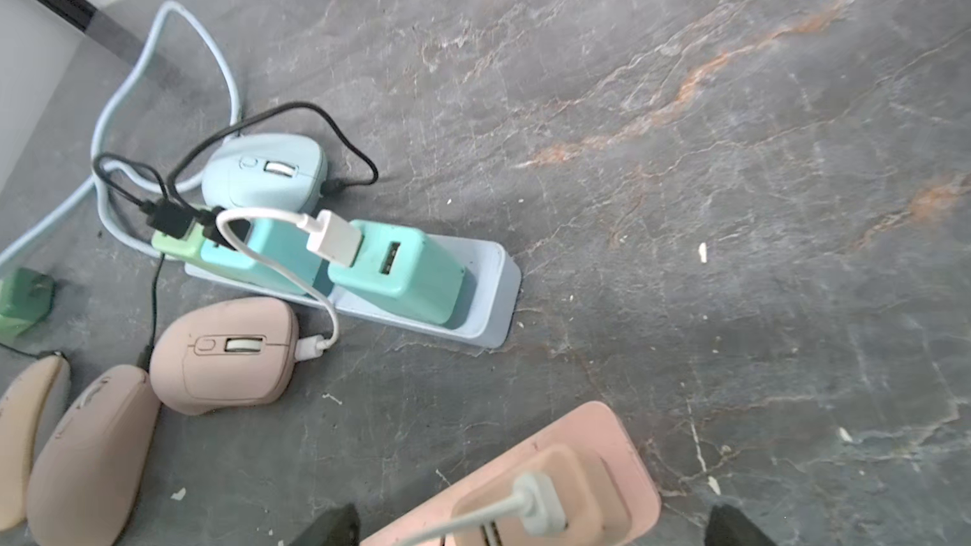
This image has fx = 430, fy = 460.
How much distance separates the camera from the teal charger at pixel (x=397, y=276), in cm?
Roughly 15.4 centimeters.
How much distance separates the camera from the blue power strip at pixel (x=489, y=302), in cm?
Roughly 19.1 centimeters.
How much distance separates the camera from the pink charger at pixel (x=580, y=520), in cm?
Roughly 10.6 centimeters.
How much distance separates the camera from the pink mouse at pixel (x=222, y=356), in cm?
Roughly 23.5 centimeters.
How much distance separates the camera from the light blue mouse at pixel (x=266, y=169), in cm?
Roughly 27.8 centimeters.
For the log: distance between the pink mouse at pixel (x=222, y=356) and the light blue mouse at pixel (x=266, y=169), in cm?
Roughly 11.4 centimeters in a straight line.
